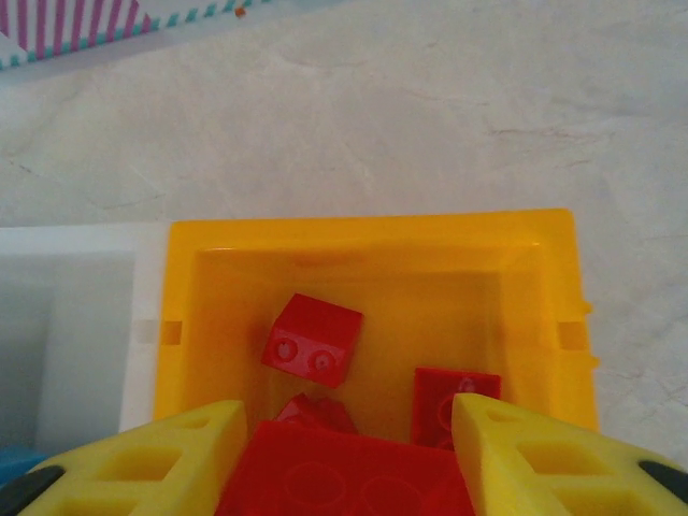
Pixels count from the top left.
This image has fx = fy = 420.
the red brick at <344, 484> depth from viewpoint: 3.1 in
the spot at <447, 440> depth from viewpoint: 6.3 in
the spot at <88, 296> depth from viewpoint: 8.4 in
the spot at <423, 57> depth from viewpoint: 8.5 in
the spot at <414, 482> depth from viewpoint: 3.1 in
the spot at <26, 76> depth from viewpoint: 10.4 in
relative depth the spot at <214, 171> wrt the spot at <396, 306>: 1.2 in
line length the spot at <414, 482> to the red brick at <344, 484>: 0.5 in
